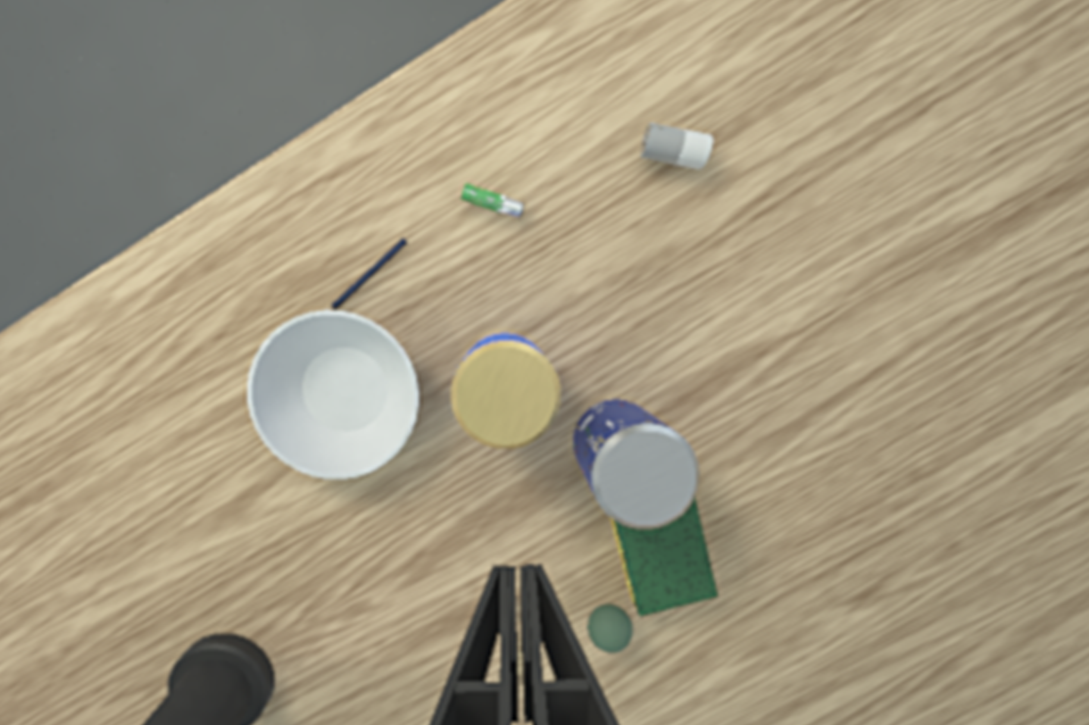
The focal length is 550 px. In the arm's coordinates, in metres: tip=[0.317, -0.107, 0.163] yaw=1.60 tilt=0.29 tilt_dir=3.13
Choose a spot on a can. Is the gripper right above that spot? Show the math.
Can: pixel (505, 392)
Going straight down, the gripper lands at: (505, 398)
Offset right in the picture: about 0.001 m
Offset up in the picture: about 0.004 m
Picture right, in the arm's axes = (cos(yaw), sin(yaw)) = (cos(1.60), sin(1.60)) = (-0.029, 1.000)
Picture up, in the arm's axes = (-sin(yaw), cos(yaw)) = (-1.000, -0.029)
Move = offset right * picture right + offset up * picture up = 0.001 * (-0.029, 1.000) + 0.004 * (-1.000, -0.029) = (-0.004, 0.001) m
Target = tip + move = (0.317, -0.107) + (-0.004, 0.001) = (0.313, -0.106) m
Length of the move = sqrt((-0.004)^2 + 0.001^2) = 0.004 m
Lined up (within 0.02 m)? 0.004 < 0.02, so yes
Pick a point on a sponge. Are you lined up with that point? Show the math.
Sponge: pixel (667, 564)
Going straight down, the gripper lands at: (505, 398)
Offset right in the picture: about 0.134 m
Offset up in the picture: about -0.160 m
Picture right, in the arm's axes = (cos(yaw), sin(yaw)) = (cos(1.60), sin(1.60)) = (-0.029, 1.000)
Picture up, in the arm's axes = (-sin(yaw), cos(yaw)) = (-1.000, -0.029)
Move = offset right * picture right + offset up * picture up = 0.134 * (-0.029, 1.000) + (-0.160) * (-1.000, -0.029) = (0.156, 0.139) m
Target = tip + move = (0.317, -0.107) + (0.156, 0.139) = (0.473, 0.032) m
Length of the move = sqrt(0.156^2 + 0.139^2) = 0.209 m
Lined up (within 0.02 m)? 0.209 >= 0.02, so no
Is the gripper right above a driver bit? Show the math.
Driver bit: pixel (369, 273)
Going straight down, the gripper lands at: (505, 398)
Offset right in the picture: about -0.109 m
Offset up in the picture: about 0.090 m
Picture right, in the arm's axes = (cos(yaw), sin(yaw)) = (cos(1.60), sin(1.60)) = (-0.029, 1.000)
Picture up, in the arm's axes = (-sin(yaw), cos(yaw)) = (-1.000, -0.029)
Move = offset right * picture right + offset up * picture up = -0.109 * (-0.029, 1.000) + 0.090 * (-1.000, -0.029) = (-0.087, -0.112) m
Target = tip + move = (0.317, -0.107) + (-0.087, -0.112) = (0.230, -0.219) m
Length of the move = sqrt((-0.087)^2 + (-0.112)^2) = 0.142 m
Lined up (within 0.02 m)? 0.142 >= 0.02, so no
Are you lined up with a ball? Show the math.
Ball: pixel (610, 628)
Going straight down, the gripper lands at: (505, 398)
Offset right in the picture: about 0.085 m
Offset up in the picture: about -0.212 m
Picture right, in the arm's axes = (cos(yaw), sin(yaw)) = (cos(1.60), sin(1.60)) = (-0.029, 1.000)
Picture up, in the arm's axes = (-sin(yaw), cos(yaw)) = (-1.000, -0.029)
Move = offset right * picture right + offset up * picture up = 0.085 * (-0.029, 1.000) + (-0.212) * (-1.000, -0.029) = (0.210, 0.091) m
Target = tip + move = (0.317, -0.107) + (0.210, 0.091) = (0.527, -0.016) m
Length of the move = sqrt(0.210^2 + 0.091^2) = 0.229 m
Lined up (within 0.02 m)? 0.229 >= 0.02, so no
